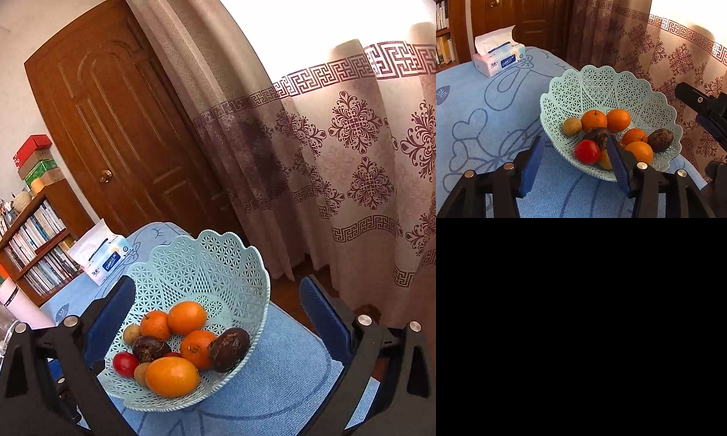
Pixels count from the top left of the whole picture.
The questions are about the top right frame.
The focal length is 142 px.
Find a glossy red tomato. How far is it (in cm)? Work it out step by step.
Location: (587, 151)
Edge pixels: (573, 152), (600, 152)
Span in pixels = 600 − 573 = 27 px
True span ≈ 3.0 cm
Depth = focal length × true span ÷ span in pixels = 142 × 3.0 ÷ 27 = 15.8 cm
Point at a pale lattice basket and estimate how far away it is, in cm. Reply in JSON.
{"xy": [600, 87], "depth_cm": 27.0}
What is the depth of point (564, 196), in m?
0.139
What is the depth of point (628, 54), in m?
0.762
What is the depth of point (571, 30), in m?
0.896
